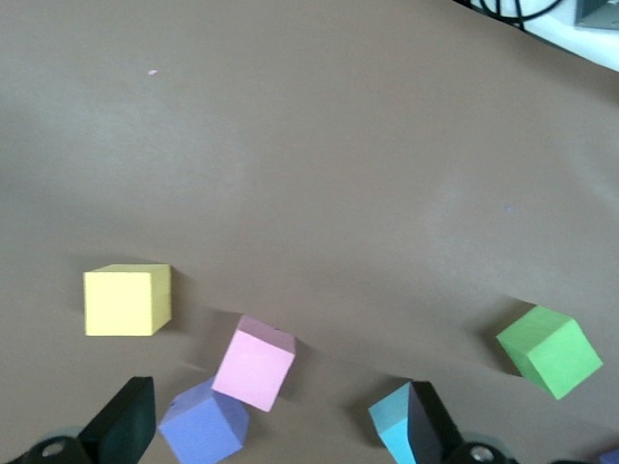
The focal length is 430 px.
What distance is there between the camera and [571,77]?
47.3 cm

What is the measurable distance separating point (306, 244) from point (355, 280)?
2.61 inches

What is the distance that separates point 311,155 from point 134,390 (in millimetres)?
354

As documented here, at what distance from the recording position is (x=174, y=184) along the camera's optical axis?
453 millimetres

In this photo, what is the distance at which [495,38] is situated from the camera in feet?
1.529

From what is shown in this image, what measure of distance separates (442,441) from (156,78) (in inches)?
17.35

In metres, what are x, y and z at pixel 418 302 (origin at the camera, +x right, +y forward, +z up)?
(0.120, 0.476, -0.078)

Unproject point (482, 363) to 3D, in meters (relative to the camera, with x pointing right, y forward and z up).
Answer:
(0.195, 0.484, -0.148)

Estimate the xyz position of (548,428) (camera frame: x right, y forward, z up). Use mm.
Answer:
(276, 493, -228)

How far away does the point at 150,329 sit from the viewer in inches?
15.66

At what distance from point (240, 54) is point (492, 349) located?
0.423 meters

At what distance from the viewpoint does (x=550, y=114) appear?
1.554 ft

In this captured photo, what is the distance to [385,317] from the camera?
474 millimetres

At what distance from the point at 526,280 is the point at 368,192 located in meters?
0.205

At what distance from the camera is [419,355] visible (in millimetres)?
479

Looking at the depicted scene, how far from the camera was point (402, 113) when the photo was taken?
464 millimetres

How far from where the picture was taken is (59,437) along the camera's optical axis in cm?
10.9

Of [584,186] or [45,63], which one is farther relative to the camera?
[584,186]

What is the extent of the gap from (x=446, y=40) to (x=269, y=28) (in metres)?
0.189
